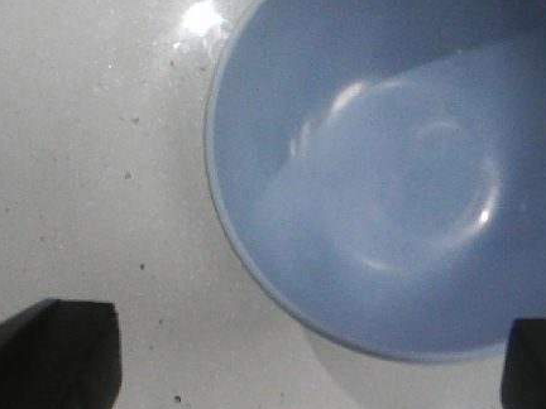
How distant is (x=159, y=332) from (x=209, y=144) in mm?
88

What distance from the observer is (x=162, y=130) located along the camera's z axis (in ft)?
0.854

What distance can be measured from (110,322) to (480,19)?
0.176 metres

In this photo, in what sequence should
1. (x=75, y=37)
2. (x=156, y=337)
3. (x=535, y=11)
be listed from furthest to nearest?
(x=75, y=37), (x=156, y=337), (x=535, y=11)

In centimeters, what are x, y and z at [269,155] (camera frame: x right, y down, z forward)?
(-0.1, -1.8, 23.0)

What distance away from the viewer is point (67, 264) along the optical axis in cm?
25.6

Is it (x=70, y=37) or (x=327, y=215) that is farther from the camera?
(x=70, y=37)

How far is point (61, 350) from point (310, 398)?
156 millimetres

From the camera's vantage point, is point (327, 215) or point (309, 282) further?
point (327, 215)

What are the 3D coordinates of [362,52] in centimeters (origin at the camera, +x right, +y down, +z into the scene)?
(3.4, -5.9, 23.8)

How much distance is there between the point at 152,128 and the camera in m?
0.261

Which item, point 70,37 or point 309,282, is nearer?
point 309,282

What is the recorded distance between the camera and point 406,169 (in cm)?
24.1

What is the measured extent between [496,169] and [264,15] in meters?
0.106

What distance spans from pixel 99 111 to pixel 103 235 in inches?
2.05

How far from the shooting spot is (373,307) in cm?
22.9

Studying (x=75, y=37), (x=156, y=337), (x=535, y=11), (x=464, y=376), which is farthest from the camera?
(x=75, y=37)

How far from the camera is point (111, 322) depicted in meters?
0.103

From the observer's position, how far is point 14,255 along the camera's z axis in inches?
10.24

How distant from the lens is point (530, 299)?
18.9cm

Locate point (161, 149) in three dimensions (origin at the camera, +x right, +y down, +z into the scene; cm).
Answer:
(-4.6, -2.2, 25.9)

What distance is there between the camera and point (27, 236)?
0.261 meters
